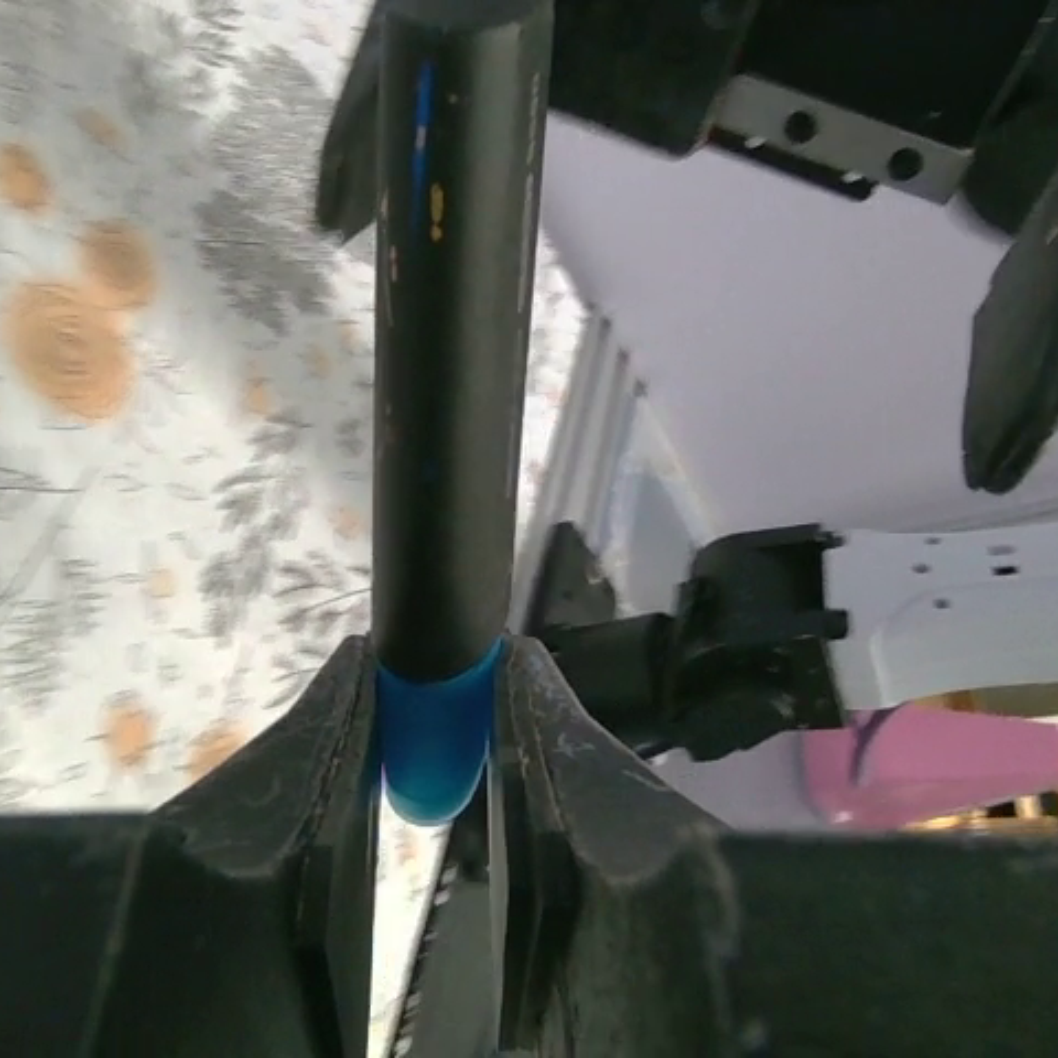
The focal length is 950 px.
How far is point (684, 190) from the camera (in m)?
0.618
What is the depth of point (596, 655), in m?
0.455
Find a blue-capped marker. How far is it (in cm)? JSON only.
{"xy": [466, 45], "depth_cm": 7.4}
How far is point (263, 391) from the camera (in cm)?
36.3
